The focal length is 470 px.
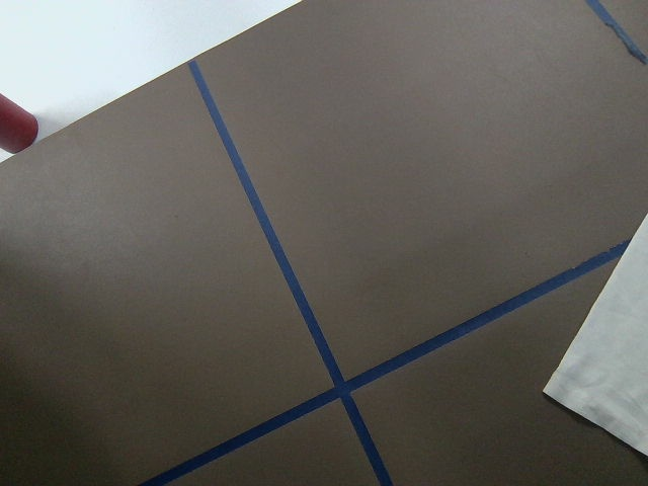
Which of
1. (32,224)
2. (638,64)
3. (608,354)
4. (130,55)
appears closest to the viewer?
(608,354)

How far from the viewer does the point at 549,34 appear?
47.7 centimetres

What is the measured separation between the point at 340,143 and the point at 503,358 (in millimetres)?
258

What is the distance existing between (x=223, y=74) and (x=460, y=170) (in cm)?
28.2

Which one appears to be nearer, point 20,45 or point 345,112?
point 345,112

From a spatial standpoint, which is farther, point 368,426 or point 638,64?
point 638,64

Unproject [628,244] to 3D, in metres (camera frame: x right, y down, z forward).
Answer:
(0.270, -0.001, 0.417)

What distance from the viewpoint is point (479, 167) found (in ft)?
1.493

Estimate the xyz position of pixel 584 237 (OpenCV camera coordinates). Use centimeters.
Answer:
(23.4, -0.8, 42.4)

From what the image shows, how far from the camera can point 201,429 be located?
1.430ft

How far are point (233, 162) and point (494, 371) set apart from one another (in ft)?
1.071

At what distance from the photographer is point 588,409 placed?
0.388 metres

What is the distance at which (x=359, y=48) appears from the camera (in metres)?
0.508

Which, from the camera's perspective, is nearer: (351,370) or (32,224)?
(351,370)

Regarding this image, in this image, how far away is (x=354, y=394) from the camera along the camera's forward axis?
16.62 inches

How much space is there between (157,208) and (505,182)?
35.4 cm

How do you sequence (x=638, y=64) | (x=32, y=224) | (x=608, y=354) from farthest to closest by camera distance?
(x=32, y=224) → (x=638, y=64) → (x=608, y=354)

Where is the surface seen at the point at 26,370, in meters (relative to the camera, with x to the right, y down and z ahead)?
(-0.304, 0.127, 0.478)

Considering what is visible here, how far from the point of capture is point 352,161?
47.8cm

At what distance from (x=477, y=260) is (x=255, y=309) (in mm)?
214

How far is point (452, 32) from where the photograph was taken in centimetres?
49.5

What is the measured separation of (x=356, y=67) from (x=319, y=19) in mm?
77

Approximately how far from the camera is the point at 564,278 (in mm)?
419
